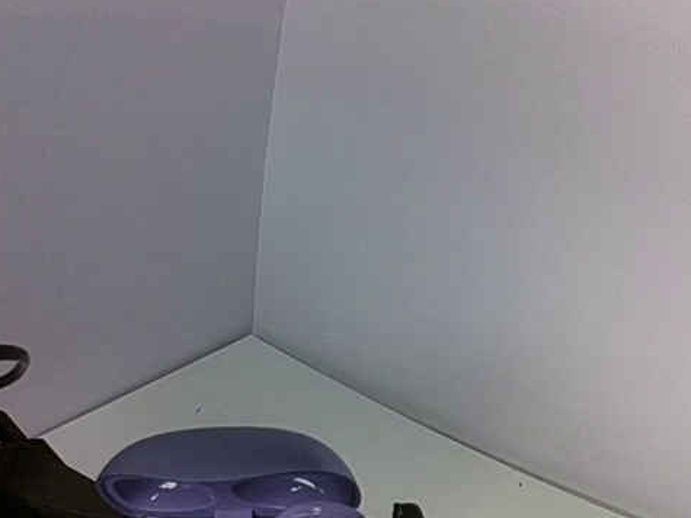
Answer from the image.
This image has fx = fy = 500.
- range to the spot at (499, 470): 59.4 centimetres
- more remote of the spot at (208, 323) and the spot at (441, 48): the spot at (208, 323)
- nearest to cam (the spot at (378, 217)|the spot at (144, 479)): the spot at (144, 479)
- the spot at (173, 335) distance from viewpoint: 69.1 centimetres
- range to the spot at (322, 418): 66.0 centimetres
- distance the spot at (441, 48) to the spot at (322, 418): 50.1 centimetres
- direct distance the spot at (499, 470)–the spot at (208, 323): 47.5 centimetres
